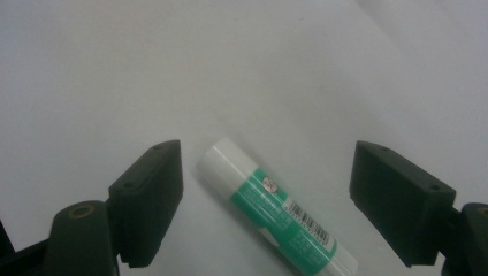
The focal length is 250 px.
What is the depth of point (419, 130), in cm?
17.4
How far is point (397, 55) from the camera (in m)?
0.190
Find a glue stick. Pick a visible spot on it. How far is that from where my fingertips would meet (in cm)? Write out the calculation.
Where the fingertips would meet: pixel (263, 152), depth ≈ 11.2 cm
Glue stick: pixel (230, 171), depth ≈ 12.9 cm
Forward = object depth - fingertip depth = 12.9 - 11.2 = 1.7 cm
Right of the fingertips ≈ -1.5 cm
Down from the fingertips ≈ 1.1 cm
Straight-line distance = sqrt(forward^2 + right^2 + down^2) = sqrt(1.7^2 + (-1.5)^2 + 1.1^2) = 2.5 cm
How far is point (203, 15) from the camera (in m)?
0.185
